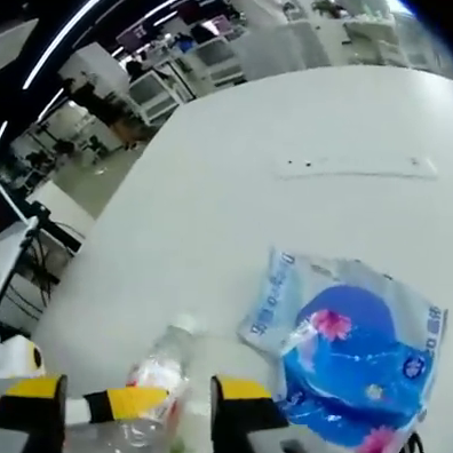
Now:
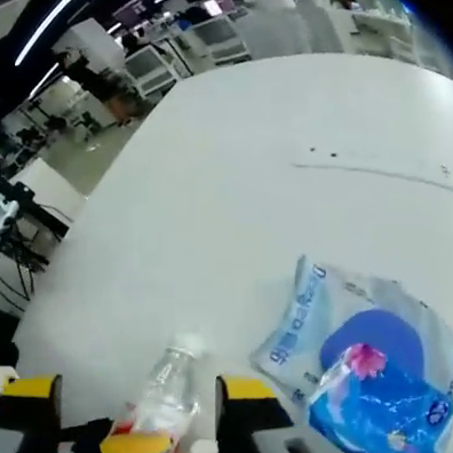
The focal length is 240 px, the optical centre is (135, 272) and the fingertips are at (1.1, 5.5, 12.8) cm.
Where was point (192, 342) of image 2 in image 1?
[188, 320]
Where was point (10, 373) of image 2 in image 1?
[36, 345]
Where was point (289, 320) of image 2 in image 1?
[264, 298]
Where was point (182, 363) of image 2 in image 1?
[180, 336]
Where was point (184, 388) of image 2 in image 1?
[181, 356]
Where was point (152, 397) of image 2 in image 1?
[154, 364]
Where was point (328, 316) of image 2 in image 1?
[300, 294]
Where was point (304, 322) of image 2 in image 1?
[278, 300]
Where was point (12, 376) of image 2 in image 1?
[36, 349]
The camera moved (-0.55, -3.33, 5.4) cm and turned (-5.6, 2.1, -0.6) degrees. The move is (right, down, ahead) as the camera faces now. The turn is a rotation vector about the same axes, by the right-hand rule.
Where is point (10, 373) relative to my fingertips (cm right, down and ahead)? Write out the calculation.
In image 1: (36, 345)
Lens distortion: too large to triangulate
Estimated depth ≈ 17.7 cm
Right of the camera ≈ -10.9 cm
Down from the camera ≈ 8.9 cm
Offset = (right, down, depth) - fingertips = (-10.9, 8.9, 17.7) - (1.1, 5.5, 12.8) = (-12.0, 3.4, 4.9) cm
Between the fingers? no
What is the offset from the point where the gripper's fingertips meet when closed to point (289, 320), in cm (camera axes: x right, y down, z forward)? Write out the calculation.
In image 1: (264, 298)
Lens distortion: too large to triangulate
Estimated depth ≈ 15.9 cm
Right of the camera ≈ 12.2 cm
Down from the camera ≈ 3.8 cm
Offset = (right, down, depth) - fingertips = (12.2, 3.8, 15.9) - (1.1, 5.5, 12.8) = (11.1, -1.7, 3.1) cm
Between the fingers? no
